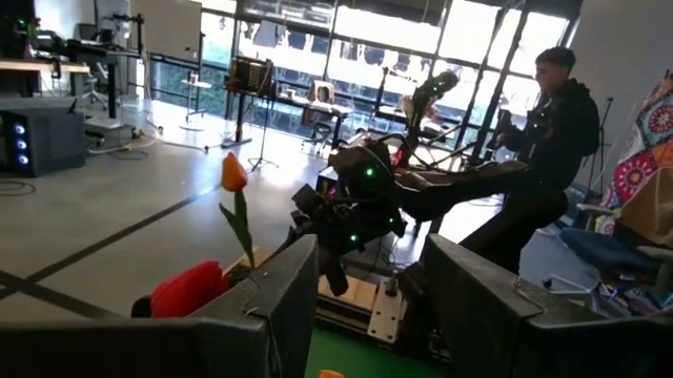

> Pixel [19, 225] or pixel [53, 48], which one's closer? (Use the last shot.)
pixel [19, 225]
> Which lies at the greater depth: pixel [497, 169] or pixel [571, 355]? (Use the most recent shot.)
pixel [497, 169]
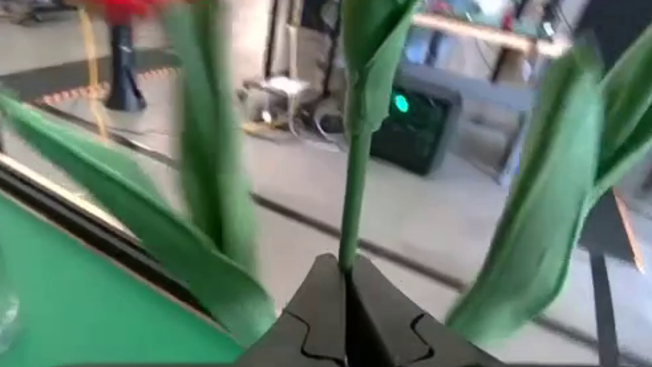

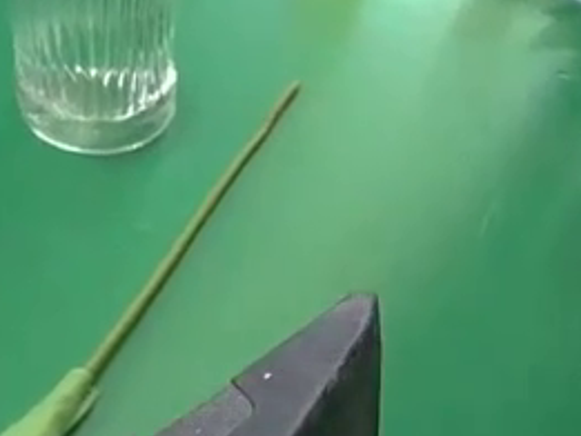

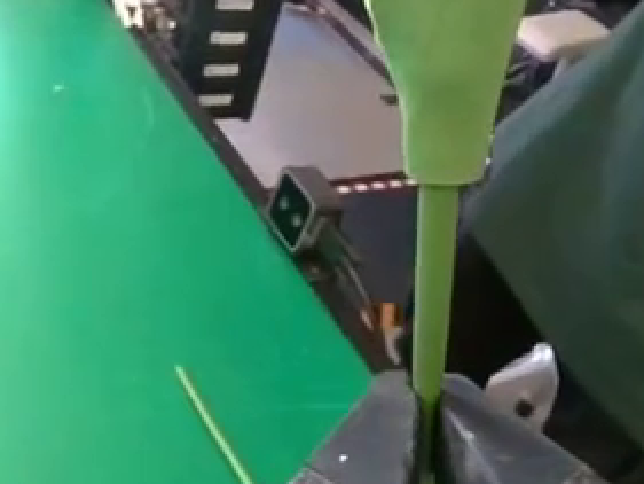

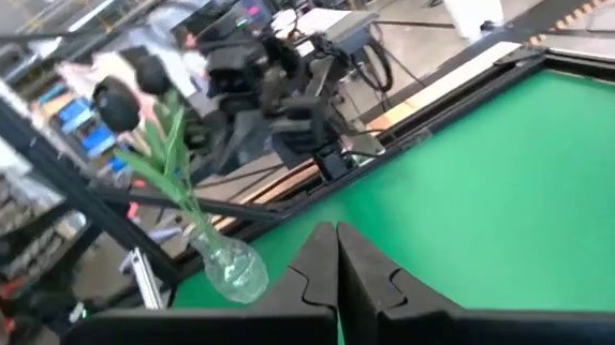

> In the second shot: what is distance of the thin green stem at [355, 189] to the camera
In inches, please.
about 4.0 inches
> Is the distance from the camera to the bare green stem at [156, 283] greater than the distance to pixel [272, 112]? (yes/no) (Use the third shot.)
no
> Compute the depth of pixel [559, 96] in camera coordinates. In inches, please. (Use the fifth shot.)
about 18.9 inches
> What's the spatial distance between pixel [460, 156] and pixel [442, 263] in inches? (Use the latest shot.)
about 7.2 inches
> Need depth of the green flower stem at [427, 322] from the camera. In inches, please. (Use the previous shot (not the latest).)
about 3.8 inches
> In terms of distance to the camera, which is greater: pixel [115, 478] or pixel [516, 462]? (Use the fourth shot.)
pixel [115, 478]
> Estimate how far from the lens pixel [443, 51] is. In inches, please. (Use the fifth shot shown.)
about 121.1 inches
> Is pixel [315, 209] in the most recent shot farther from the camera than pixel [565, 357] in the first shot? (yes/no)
yes
